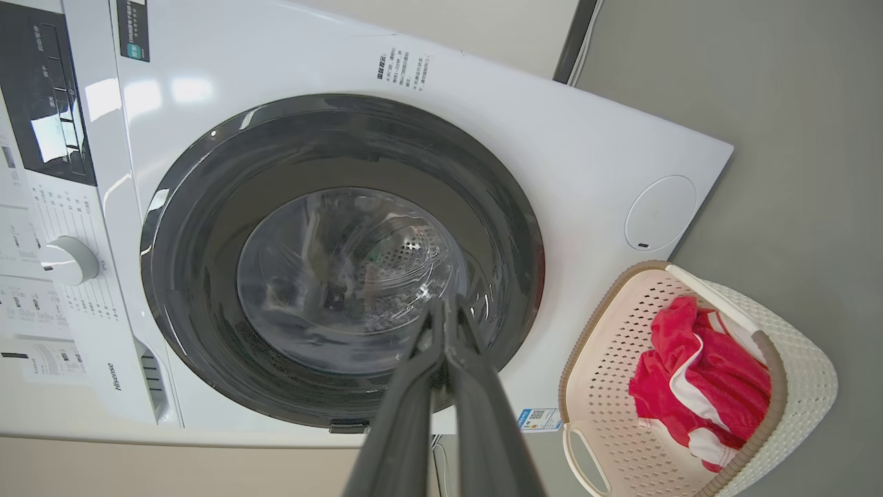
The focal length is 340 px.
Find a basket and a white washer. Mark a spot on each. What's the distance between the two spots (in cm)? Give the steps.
Basket: at (648, 466), depth ≈ 44.5 cm
White washer: at (194, 101), depth ≈ 30.9 cm
Gap across the image ≈ 67.3 cm
Depth gap = 44.5 - 30.9 = 13.6 cm
Straight-line distance = sqrt(gap across the image^2 + depth gap^2) = sqrt(67.3^2 + 13.6^2) = 68.7 cm
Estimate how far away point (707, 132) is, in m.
0.48
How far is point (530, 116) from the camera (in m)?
0.36
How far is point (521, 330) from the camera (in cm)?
48.1
